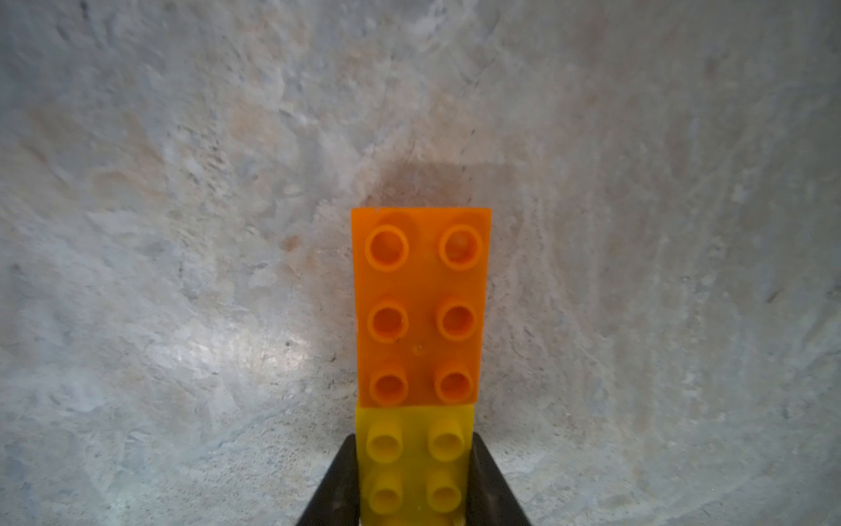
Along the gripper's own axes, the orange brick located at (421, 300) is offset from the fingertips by zero centimetres right, five centimetres up and zero centimetres back.
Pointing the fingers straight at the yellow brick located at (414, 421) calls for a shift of zero centimetres right and two centimetres up.
